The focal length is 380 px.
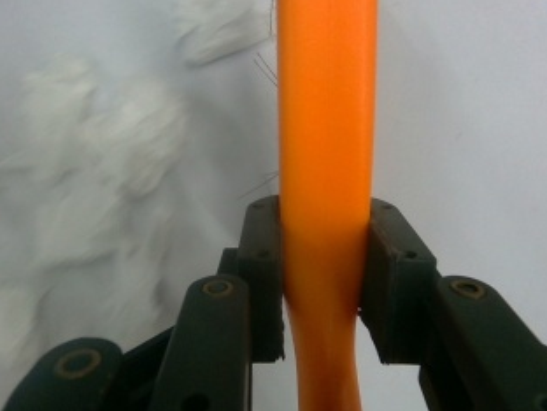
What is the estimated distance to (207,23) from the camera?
0.19 m

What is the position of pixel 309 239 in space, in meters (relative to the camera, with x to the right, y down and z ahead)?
(0.008, 0.008, 0.087)

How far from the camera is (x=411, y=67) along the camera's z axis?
20.5cm

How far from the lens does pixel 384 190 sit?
0.20 m

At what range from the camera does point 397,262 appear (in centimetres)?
7.4

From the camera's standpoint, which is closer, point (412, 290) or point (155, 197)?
point (412, 290)

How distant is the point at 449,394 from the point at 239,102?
15.7cm

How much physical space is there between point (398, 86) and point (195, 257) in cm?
13.8

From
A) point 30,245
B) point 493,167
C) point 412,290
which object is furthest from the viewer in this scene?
point 493,167

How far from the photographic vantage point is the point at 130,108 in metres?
0.18

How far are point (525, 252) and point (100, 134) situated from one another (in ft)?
0.75

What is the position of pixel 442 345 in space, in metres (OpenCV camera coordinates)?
(0.031, 0.026, 0.069)

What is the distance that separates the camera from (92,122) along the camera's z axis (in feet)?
0.59

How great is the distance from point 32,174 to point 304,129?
0.15 metres

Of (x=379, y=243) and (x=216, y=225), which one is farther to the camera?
(x=216, y=225)

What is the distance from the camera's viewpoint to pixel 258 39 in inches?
7.66

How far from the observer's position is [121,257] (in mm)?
178

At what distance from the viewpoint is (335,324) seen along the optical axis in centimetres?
9.1

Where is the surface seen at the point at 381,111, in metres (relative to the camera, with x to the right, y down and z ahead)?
(0.057, -0.050, 0.201)

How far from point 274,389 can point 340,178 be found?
136mm

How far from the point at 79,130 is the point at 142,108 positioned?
0.100 ft

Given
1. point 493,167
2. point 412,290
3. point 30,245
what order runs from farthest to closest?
1. point 493,167
2. point 30,245
3. point 412,290

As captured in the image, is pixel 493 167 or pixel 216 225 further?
pixel 493 167
